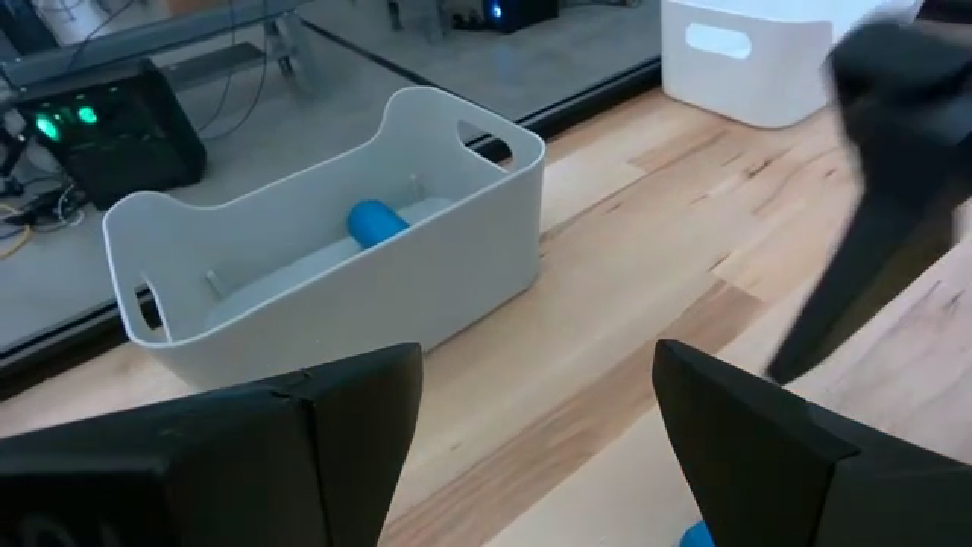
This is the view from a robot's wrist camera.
Question: Along the viewing direction, how far away is the white bin @ (281, 301) in centimetres?
Answer: 18.2 cm

Question: From the jaws, how far left or right is the white bin @ (281, 301) in centimetres?
Answer: left by 8.8 cm

Question: teleop check: sideways distance from claw to the blue cylinder @ (375, 222) in centimetres?
Answer: left by 8.4 cm

Question: How far ahead of the fingertips is the blue cylinder @ (375, 222), measured along the gripper's pointing direction in centimetres?
Answer: 21.1 cm

